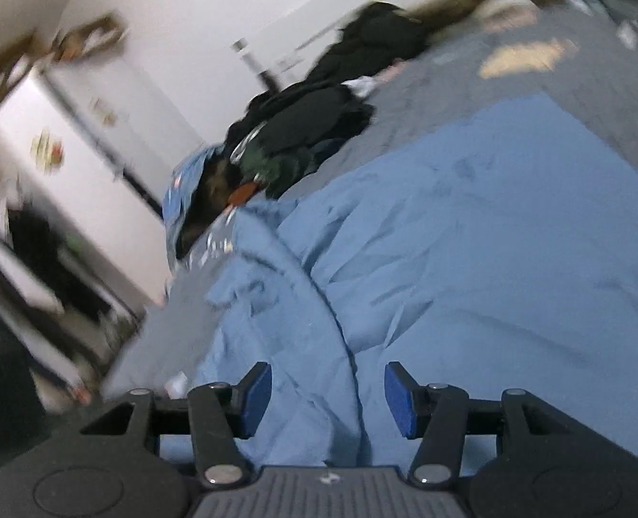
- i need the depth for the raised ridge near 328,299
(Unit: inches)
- 14.7 inches from the camera.
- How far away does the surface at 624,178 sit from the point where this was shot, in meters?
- 0.226 meters.
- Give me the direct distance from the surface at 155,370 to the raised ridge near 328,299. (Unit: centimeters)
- Around 37.3 centimeters.
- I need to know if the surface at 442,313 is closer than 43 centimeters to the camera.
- Yes
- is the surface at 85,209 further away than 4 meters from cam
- No
